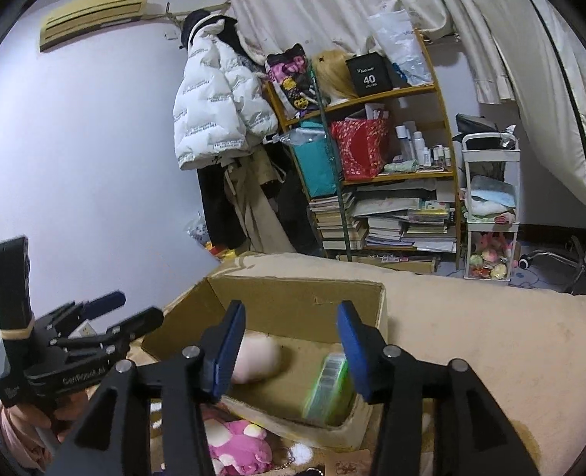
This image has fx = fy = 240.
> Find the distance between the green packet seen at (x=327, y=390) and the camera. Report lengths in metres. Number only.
0.175
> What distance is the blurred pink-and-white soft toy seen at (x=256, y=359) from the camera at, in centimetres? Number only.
24.3
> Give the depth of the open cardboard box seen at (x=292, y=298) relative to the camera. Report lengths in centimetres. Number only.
27.0
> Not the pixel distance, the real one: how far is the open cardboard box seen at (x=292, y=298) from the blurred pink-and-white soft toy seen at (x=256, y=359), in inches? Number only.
3.3
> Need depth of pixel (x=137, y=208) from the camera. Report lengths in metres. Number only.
1.068
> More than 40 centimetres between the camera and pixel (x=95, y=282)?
yep
